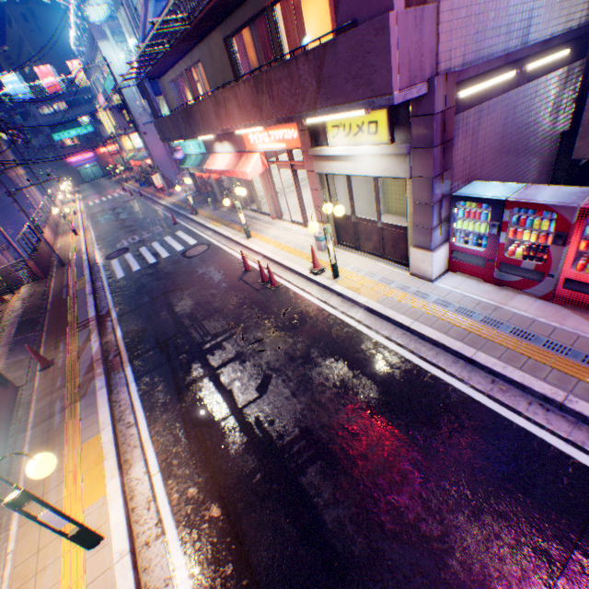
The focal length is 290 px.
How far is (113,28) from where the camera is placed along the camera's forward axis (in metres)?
24.0

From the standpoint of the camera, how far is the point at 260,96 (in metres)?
8.05

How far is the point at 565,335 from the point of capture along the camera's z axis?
5.43m

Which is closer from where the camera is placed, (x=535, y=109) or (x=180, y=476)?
(x=180, y=476)

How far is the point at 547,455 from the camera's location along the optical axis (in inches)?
165

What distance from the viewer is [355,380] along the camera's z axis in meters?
5.99

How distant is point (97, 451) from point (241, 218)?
9.51 m

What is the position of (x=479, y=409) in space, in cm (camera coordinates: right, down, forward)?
(309, 192, 494)

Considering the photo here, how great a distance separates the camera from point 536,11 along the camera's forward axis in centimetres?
643

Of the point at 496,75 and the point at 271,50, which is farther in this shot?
the point at 271,50

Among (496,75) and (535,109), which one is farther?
(535,109)

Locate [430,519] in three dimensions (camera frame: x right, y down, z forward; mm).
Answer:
(1807, 2995, 3920)

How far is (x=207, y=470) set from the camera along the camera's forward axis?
520 centimetres

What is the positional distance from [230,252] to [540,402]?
11309 millimetres

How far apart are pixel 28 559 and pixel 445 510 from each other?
626 cm

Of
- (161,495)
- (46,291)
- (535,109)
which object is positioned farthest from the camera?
(46,291)

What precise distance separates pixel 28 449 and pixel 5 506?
1214 mm

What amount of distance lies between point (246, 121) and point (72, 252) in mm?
15988

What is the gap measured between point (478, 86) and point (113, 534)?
10460 millimetres

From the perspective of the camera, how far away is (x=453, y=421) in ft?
16.0

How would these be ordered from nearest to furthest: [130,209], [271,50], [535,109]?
[535,109] < [271,50] < [130,209]

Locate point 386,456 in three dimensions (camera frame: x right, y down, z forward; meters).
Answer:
(1.46, 2.58, 4.68)

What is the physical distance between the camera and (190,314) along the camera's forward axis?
9.62 meters
